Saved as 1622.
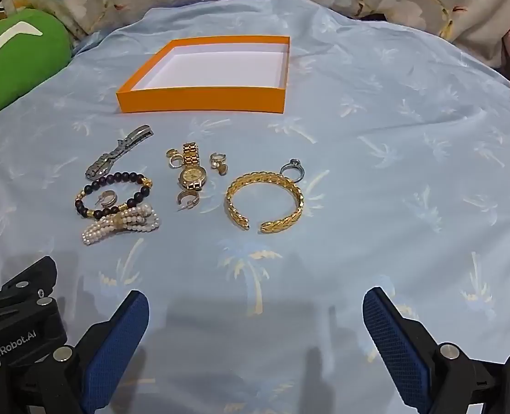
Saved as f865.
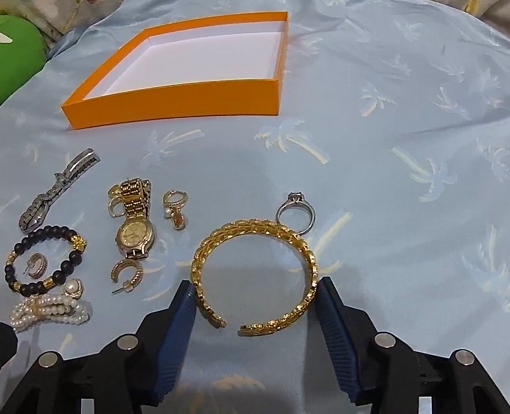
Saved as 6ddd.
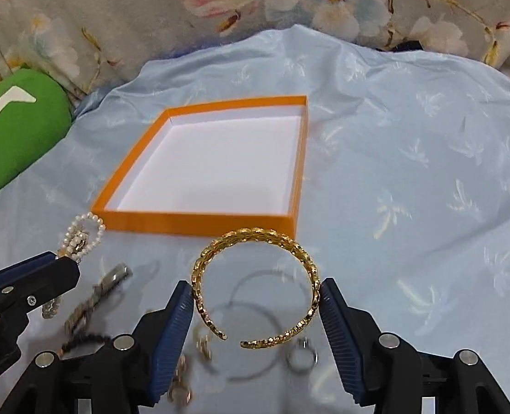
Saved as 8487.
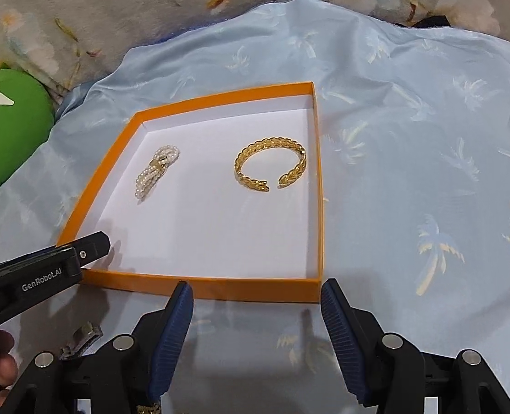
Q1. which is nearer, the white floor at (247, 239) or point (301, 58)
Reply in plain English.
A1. Looks like the white floor at (247, 239).

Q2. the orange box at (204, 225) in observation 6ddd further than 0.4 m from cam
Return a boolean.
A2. false

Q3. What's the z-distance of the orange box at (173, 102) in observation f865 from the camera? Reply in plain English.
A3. Estimated at 0.204 m.

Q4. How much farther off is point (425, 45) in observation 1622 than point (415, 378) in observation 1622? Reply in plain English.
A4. Close to 0.390 m.

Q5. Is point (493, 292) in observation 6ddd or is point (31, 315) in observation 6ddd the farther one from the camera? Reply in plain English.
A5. Point (31, 315) in observation 6ddd is further.

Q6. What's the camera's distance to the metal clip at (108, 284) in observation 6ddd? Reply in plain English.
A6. Looks like 0.217 m.

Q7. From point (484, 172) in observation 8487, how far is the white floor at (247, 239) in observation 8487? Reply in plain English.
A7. Straight line: 0.208 m.

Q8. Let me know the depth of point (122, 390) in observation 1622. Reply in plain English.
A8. About 0.127 m.

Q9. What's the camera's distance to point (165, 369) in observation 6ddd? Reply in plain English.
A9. Maybe 0.074 m.

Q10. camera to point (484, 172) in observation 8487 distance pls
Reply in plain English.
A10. Estimated at 0.183 m.

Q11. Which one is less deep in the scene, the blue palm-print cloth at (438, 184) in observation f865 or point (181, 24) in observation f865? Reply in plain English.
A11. The blue palm-print cloth at (438, 184) in observation f865 is closer.

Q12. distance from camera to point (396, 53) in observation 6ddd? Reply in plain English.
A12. Point (396, 53) in observation 6ddd sits about 0.423 m away.

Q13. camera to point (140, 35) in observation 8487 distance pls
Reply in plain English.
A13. It's 0.396 m away.

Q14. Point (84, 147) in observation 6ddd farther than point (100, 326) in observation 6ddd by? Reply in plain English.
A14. By about 0.210 m.

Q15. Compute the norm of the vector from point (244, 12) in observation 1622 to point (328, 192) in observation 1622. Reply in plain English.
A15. My estimate is 0.464 m.

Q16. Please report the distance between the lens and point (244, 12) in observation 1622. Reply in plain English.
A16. Maybe 0.476 m.

